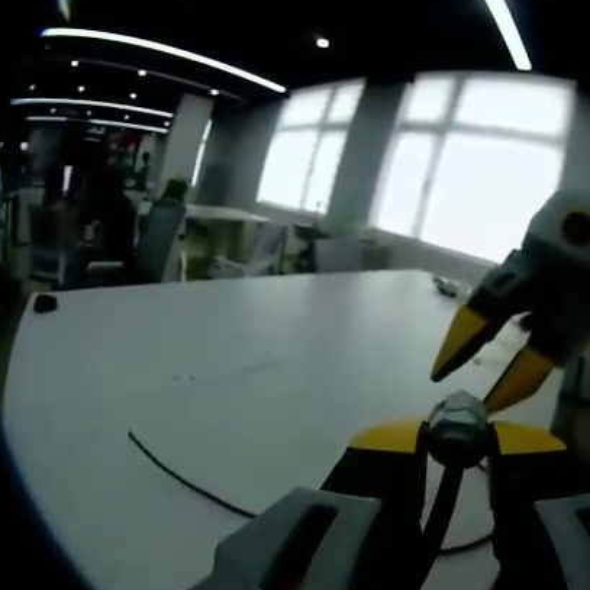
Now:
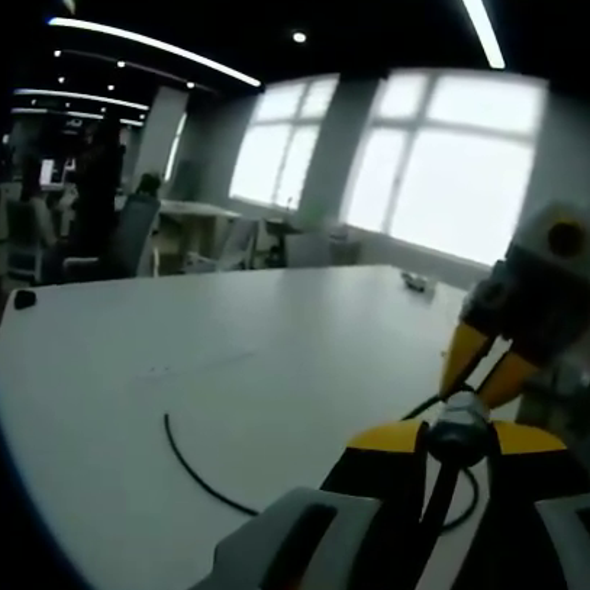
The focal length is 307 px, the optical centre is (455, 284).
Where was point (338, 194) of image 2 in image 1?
[367, 199]
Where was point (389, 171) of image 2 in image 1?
[418, 175]
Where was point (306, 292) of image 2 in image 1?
[334, 297]
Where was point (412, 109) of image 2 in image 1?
[440, 112]
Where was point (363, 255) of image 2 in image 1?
[393, 260]
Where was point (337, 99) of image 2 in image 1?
[363, 103]
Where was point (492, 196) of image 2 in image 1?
[522, 199]
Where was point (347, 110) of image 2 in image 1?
[374, 115]
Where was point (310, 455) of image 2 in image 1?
hidden
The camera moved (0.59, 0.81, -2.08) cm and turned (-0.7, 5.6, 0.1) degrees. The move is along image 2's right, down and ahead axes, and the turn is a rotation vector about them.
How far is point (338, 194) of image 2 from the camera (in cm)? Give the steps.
In image 1: (367, 199)
Lens distortion: too large to triangulate
Depth ≈ 278.3 cm
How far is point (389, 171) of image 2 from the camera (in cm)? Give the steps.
In image 1: (418, 175)
Lens distortion: too large to triangulate
Depth ≈ 265.9 cm
